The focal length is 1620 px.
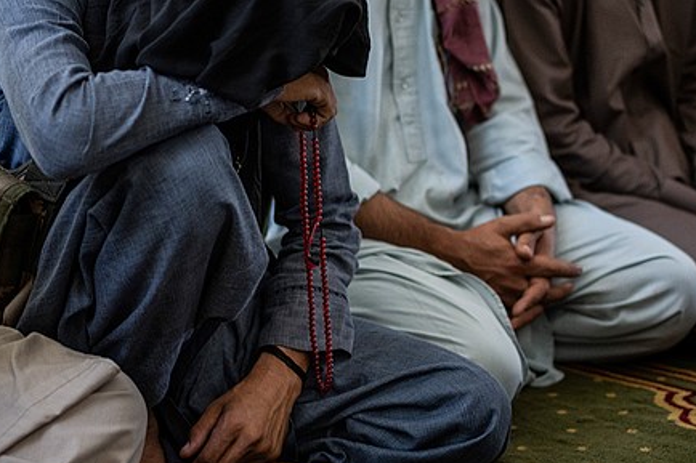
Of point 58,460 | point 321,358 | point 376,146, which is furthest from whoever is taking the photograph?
point 376,146

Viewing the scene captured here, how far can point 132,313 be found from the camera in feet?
7.57

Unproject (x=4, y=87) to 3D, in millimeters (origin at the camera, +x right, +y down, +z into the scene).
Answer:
(-471, -198, 2231)

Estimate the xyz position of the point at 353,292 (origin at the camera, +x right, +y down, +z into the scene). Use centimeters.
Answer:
(1, 11, 284)

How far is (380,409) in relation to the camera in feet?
8.12

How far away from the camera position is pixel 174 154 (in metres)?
2.25

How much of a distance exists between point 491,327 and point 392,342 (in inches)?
12.6

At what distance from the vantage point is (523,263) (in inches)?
122

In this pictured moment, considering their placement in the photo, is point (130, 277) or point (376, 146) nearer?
point (130, 277)

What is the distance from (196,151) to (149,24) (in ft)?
0.60

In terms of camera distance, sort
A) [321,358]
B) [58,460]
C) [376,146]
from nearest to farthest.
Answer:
[58,460], [321,358], [376,146]

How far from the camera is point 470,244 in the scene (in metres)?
3.10

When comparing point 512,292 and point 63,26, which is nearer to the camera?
point 63,26

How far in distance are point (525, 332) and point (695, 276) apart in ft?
1.17

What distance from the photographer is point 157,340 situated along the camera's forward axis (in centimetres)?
233

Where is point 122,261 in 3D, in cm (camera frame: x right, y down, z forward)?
(-32, 4, 228)

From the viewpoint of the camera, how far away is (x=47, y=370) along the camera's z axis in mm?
2135

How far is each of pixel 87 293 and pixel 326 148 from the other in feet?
1.49

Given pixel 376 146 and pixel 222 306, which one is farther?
pixel 376 146

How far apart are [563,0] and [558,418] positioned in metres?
1.09

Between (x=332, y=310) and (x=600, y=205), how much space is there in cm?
118

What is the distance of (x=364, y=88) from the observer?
3.08 meters

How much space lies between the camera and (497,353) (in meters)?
2.79
